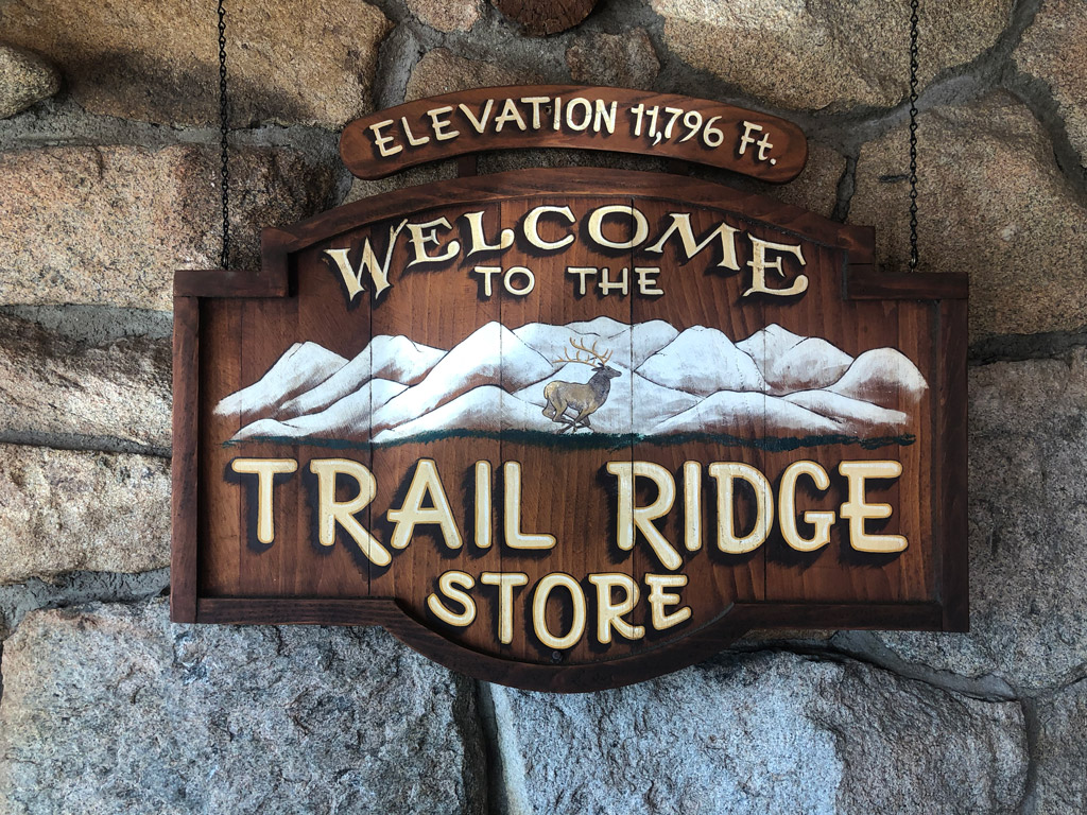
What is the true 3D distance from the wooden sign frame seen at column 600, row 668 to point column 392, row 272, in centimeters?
60.8 centimeters
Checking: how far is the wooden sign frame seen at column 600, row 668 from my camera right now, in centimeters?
128.0 centimeters
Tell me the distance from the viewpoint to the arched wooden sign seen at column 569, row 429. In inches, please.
51.4 inches
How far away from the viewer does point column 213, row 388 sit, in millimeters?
1303 millimeters
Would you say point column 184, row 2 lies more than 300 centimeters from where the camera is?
no
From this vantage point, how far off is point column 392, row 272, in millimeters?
1318 millimeters
